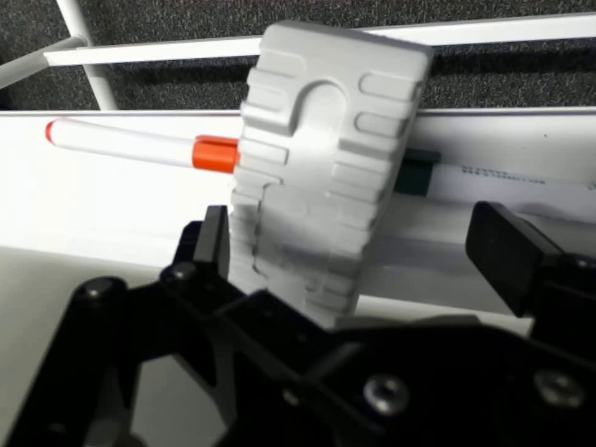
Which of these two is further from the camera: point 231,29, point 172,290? It's point 231,29.
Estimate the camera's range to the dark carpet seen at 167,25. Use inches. About 32.6 inches from the camera.
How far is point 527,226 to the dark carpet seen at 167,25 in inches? About 33.6 inches apart.
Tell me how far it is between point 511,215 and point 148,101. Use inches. It's about 36.6 inches.
